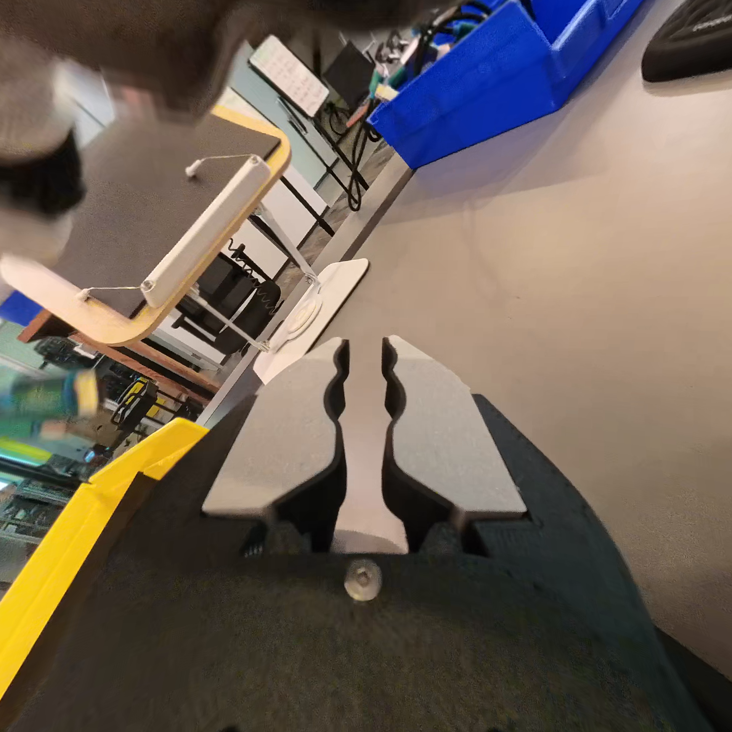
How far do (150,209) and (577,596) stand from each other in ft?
1.595

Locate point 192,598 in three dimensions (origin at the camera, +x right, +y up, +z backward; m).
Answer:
(-0.026, -0.035, -0.047)

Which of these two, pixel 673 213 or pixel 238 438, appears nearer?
pixel 238 438

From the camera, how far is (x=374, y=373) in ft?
0.905

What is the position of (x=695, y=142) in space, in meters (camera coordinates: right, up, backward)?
(0.195, 0.133, -0.182)

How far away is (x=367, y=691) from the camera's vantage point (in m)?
0.039

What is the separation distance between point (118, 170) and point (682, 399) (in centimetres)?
58.5

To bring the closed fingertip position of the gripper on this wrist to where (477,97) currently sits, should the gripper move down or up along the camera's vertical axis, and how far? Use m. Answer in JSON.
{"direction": "up", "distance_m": 0.288}

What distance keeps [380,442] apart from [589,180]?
244 mm

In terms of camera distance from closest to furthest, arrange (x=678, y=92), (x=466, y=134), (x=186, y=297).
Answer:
(x=678, y=92) < (x=466, y=134) < (x=186, y=297)

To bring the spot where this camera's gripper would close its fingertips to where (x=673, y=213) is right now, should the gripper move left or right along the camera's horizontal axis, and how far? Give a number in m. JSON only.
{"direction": "right", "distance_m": 0.167}

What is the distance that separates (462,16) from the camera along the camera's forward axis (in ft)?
1.309

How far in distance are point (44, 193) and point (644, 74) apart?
39.4cm

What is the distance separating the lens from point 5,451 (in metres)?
4.086

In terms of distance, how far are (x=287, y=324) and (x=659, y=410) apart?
1.575ft

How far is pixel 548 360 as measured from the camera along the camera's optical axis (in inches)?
6.70

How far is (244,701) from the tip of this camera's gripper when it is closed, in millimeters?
118

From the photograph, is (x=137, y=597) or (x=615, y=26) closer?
(x=137, y=597)

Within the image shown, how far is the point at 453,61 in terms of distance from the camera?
32.2 centimetres

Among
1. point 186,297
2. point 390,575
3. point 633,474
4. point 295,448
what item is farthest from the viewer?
point 186,297

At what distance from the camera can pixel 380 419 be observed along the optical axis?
0.236m

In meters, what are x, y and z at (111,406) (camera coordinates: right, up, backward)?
(-2.791, -0.445, -3.368)

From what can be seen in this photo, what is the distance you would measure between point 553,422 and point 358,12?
162mm

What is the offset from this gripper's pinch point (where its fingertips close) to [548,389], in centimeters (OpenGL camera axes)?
(9.5, -2.3, -1.8)

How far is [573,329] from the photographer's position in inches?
6.69

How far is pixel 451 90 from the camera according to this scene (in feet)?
1.158

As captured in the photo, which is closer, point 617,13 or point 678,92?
point 678,92
